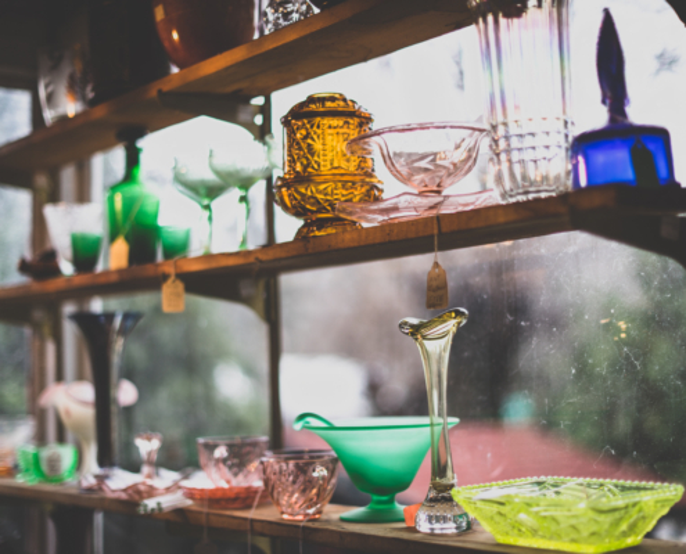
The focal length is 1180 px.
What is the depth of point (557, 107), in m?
1.297
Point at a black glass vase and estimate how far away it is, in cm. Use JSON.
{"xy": [106, 371], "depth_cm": 189.1}
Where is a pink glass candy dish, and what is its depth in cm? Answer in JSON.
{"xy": [420, 169], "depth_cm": 138.5}
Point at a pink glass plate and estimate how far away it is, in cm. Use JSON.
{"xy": [413, 207], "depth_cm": 137.9}
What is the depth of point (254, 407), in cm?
202.7
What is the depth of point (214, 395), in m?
2.079
